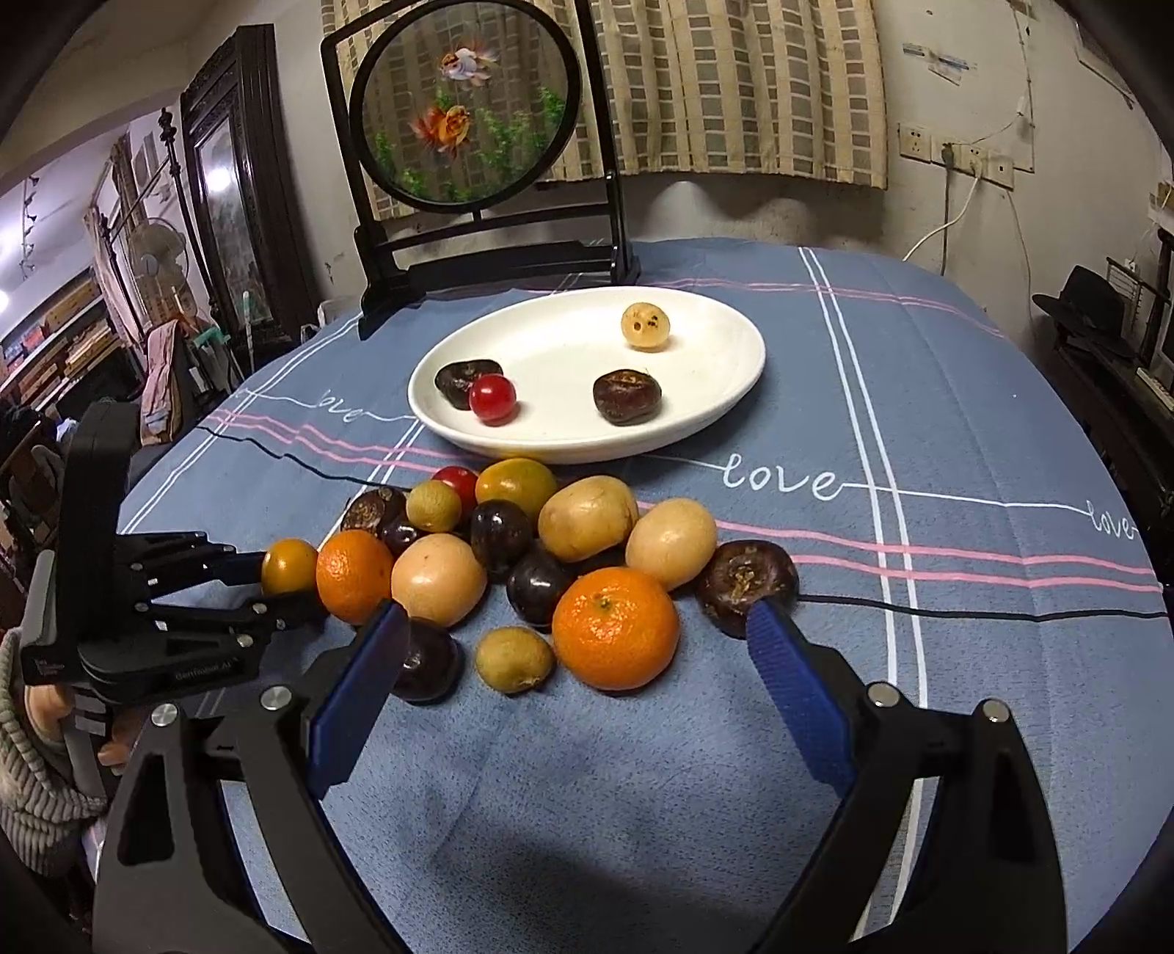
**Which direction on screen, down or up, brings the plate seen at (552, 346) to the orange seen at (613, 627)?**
Down.

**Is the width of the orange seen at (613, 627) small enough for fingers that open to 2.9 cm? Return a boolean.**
False

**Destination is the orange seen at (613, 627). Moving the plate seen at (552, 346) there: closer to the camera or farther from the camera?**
Closer.

